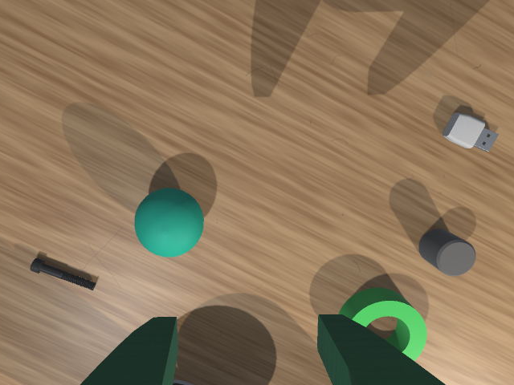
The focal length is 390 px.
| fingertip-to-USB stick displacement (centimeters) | 14.6 to the right, then 6.9 up, then 11.6 forward |
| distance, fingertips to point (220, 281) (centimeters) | 13.3 |
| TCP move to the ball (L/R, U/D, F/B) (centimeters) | 3.8 to the left, then 1.9 up, then 8.4 forward |
